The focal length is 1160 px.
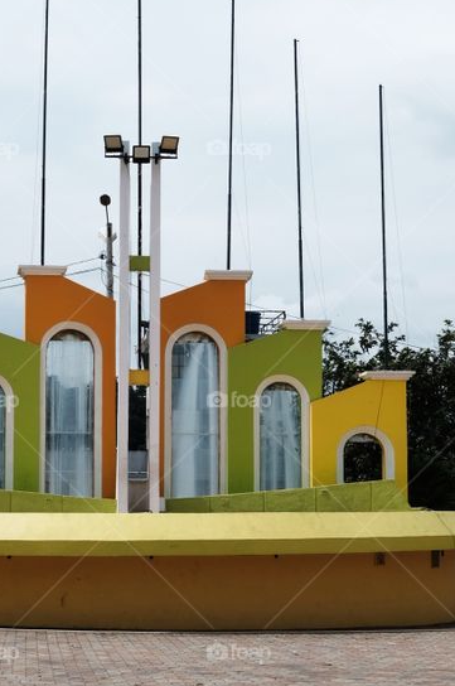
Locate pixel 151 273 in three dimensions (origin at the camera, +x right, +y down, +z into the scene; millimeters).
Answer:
(-1247, -1137, 19040)

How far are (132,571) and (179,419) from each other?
653cm

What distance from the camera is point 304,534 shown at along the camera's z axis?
14.7m

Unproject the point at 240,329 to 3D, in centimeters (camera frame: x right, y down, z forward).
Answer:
(22, -23, 2154)

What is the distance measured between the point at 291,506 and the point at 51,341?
5.39 meters

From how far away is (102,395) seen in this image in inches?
818

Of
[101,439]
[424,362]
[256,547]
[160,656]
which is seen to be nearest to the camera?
[160,656]

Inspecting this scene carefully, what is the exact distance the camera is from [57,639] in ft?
44.4

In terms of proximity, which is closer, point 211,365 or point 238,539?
point 238,539

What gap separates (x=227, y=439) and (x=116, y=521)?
21.7ft

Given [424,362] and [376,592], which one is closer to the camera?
[376,592]

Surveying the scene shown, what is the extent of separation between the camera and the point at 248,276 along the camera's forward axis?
2135 cm

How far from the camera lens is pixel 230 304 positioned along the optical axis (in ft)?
70.2

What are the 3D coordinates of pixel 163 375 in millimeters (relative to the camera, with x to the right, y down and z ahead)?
(-1159, 585, 20824)

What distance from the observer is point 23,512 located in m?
15.8

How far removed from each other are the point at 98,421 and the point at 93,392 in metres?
0.54

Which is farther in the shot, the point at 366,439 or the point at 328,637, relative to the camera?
the point at 366,439

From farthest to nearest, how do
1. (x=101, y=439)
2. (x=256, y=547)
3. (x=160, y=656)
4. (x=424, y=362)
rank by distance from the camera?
(x=424, y=362) > (x=101, y=439) > (x=256, y=547) > (x=160, y=656)

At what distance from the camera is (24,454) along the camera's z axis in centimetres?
2033

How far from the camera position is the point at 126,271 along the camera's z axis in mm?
18730

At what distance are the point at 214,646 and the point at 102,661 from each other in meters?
1.83

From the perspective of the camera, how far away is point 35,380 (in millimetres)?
20570

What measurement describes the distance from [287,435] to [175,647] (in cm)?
866
